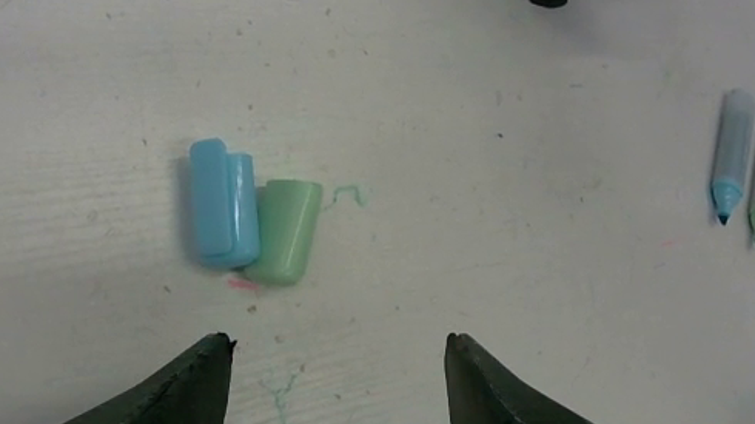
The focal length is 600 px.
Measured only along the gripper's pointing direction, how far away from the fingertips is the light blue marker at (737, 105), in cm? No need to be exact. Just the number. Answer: 27
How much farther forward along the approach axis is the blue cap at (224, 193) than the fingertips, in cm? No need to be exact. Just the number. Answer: 7
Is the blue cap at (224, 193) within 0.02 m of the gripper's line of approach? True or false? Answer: false
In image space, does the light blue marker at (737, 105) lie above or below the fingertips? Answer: above
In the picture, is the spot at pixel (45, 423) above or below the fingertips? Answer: below
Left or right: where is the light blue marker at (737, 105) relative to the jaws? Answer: right
